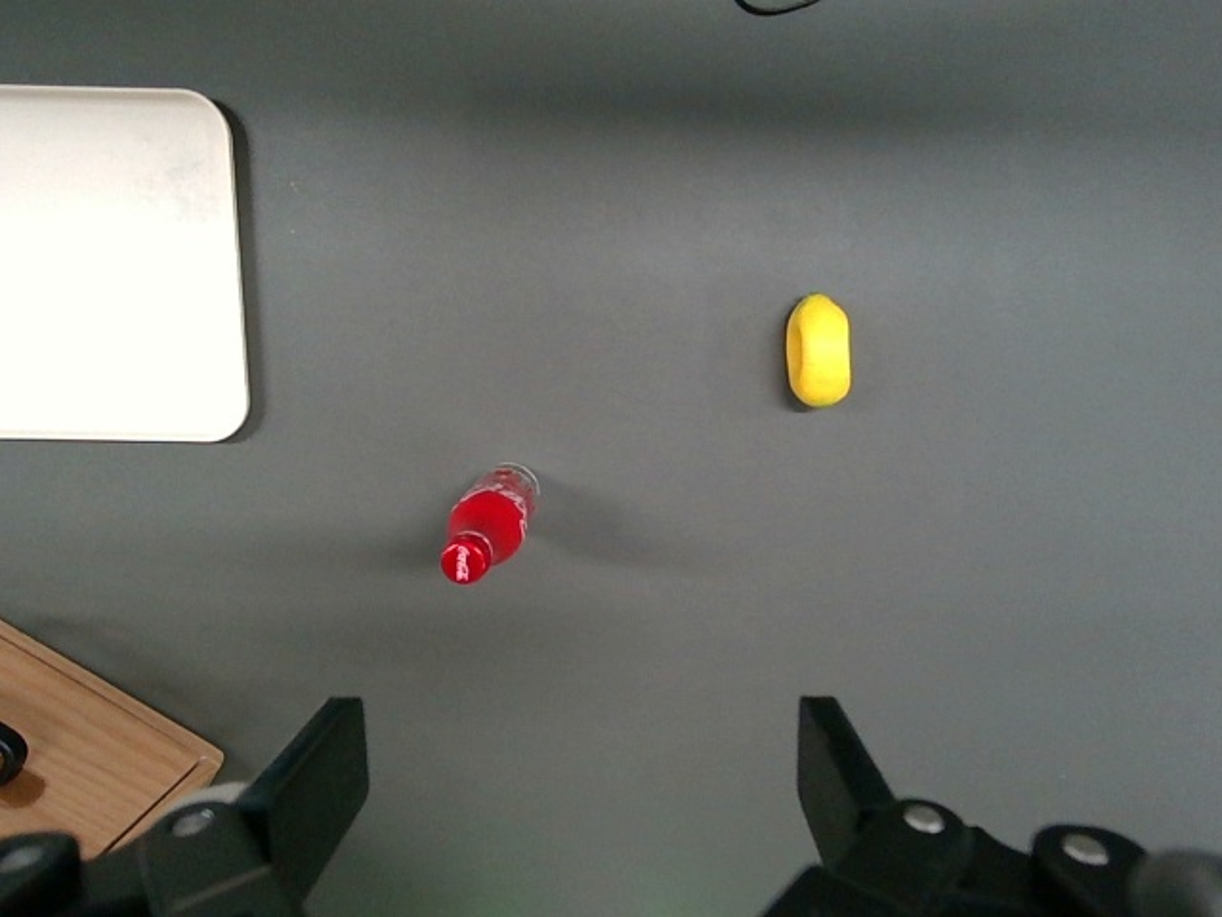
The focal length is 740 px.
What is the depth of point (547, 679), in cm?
64.3
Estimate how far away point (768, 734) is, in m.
0.653
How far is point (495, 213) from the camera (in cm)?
57.6
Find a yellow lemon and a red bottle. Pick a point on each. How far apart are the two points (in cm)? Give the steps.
Yellow lemon: at (821, 352), depth ≈ 54.6 cm
Red bottle: at (487, 528), depth ≈ 46.3 cm
Gap across the image ≈ 26.3 cm
Depth gap = 54.6 − 46.3 = 8.3 cm
Distance = √(gap across the image² + depth gap²) = √(26.3² + 8.3²) = 27.6 cm
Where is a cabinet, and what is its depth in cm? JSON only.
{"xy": [77, 755], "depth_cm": 56.0}
